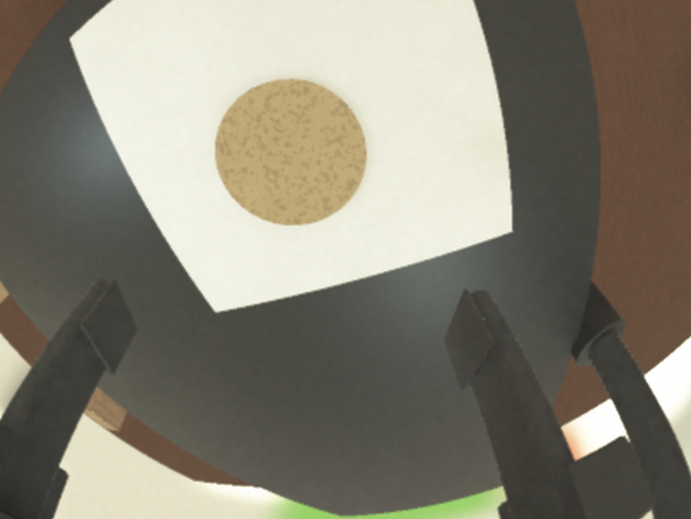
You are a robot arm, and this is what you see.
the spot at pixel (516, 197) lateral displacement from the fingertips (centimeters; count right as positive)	16.2
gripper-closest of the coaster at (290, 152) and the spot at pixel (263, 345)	coaster at (290, 152)
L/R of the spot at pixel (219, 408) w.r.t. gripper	left
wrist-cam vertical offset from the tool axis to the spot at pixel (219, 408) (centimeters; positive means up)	-34.8
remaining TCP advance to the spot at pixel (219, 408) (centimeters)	13.8
